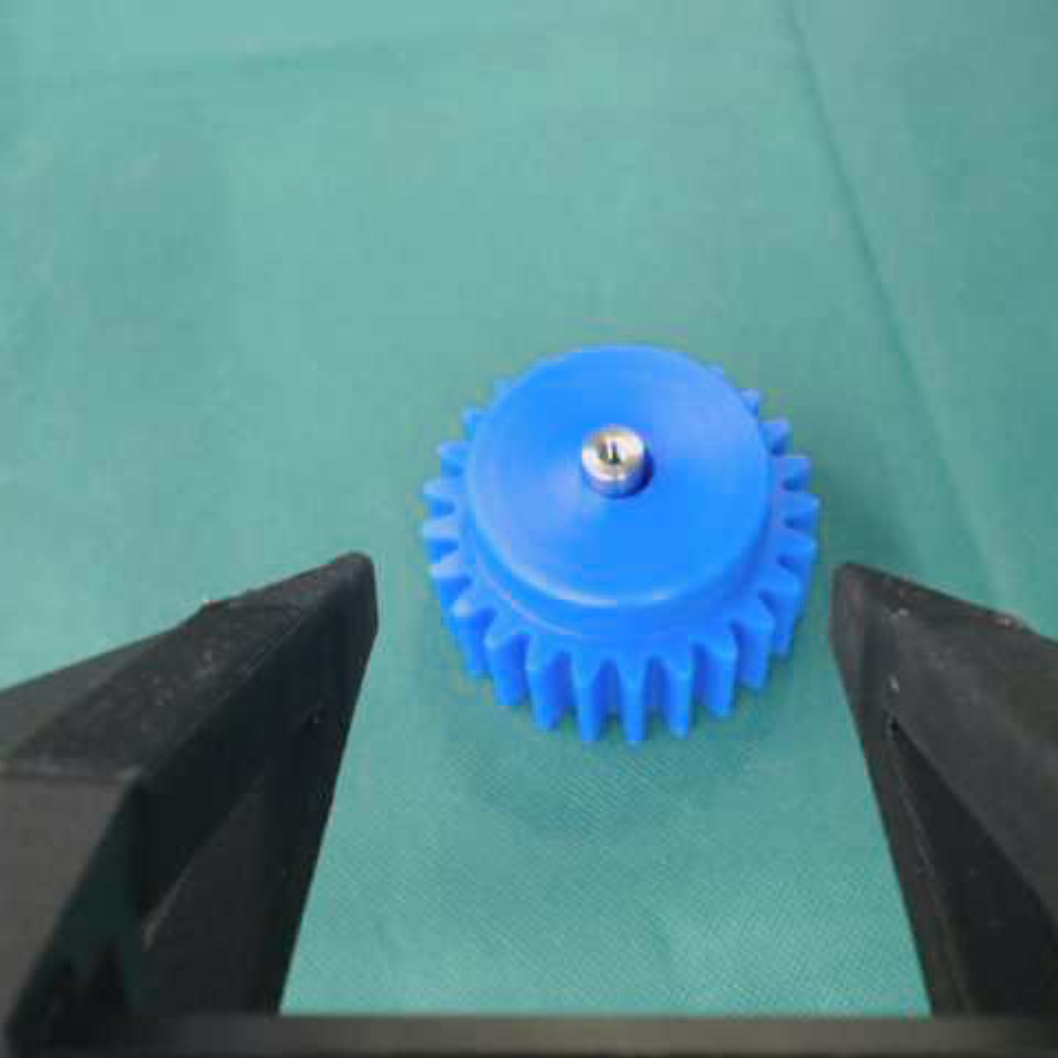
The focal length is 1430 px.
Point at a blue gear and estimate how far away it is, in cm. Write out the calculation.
Position in the image: (600, 607)
Edges: (423, 527), (814, 558)
Apparent size = √((814 - 423)² + (558 - 527)²) = 392 px
Real size ≈ 7.8 cm
Depth = focal length · real size / apparent size = 1430 · 7.8 / 392 = 28.5 cm
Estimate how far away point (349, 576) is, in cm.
15.0
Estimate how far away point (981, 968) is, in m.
0.121
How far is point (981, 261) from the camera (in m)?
0.353
